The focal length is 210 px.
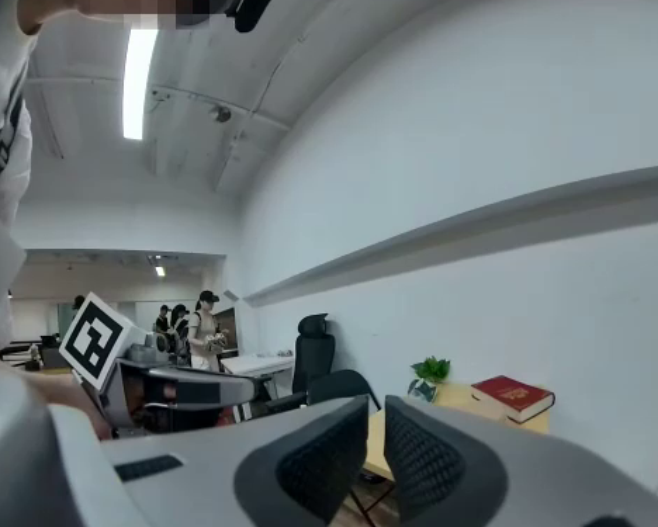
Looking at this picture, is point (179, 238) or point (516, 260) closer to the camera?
point (516, 260)

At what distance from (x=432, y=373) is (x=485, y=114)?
122.4 cm

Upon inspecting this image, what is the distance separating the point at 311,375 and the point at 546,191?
5.302 feet

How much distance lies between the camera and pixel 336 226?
1386 millimetres

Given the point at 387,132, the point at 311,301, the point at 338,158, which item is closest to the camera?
the point at 387,132

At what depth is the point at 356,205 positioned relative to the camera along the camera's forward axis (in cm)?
125.2

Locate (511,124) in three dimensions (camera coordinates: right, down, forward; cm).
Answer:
(67.6, -59.2, 58.8)

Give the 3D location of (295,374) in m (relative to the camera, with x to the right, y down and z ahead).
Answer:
(-0.285, 0.857, 1.546)

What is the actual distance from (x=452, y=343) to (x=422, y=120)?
3.742 feet

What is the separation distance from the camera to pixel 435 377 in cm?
84.8

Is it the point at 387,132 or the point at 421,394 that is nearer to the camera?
the point at 421,394

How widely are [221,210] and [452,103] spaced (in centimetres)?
337.4

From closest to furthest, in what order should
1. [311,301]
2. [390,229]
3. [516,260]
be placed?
[516,260] → [390,229] → [311,301]

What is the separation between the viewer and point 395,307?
44.75 inches

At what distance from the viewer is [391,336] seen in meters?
1.138

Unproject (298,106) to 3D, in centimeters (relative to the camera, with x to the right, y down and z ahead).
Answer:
(-36.1, -160.7, 200.3)

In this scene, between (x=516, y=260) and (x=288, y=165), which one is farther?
(x=288, y=165)

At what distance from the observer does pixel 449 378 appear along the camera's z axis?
2.718 ft

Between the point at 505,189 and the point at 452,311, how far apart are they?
58.3cm

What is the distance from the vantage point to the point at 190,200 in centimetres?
305.8

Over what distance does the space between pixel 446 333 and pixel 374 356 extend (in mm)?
514

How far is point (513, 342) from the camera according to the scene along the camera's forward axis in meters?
0.622

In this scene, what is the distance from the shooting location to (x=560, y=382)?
433 mm
